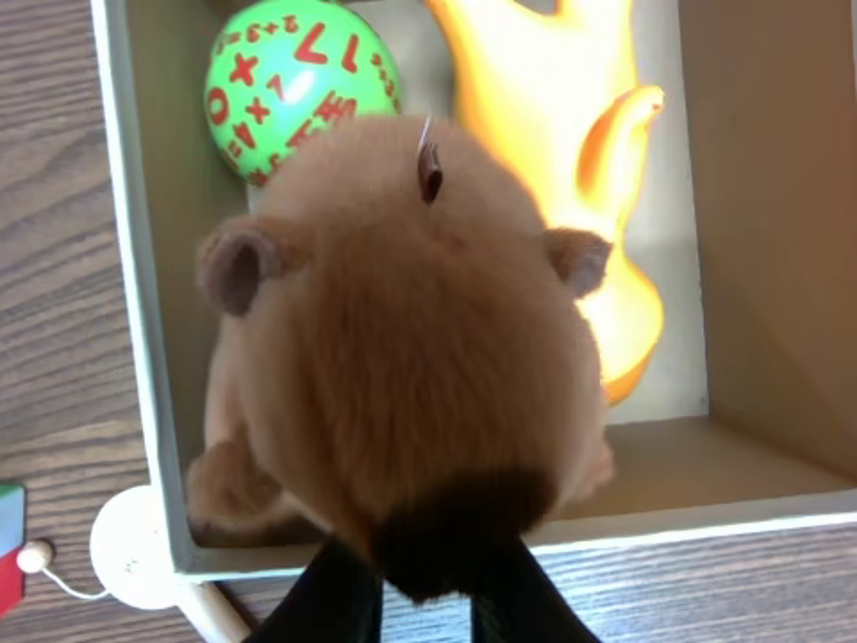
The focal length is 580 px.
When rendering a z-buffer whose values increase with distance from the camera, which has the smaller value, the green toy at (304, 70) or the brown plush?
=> the brown plush
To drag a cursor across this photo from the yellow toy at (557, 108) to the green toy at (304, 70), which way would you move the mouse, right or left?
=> left
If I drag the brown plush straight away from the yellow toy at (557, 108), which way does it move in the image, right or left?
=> left
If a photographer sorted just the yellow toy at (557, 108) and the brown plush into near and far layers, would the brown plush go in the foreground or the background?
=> the foreground
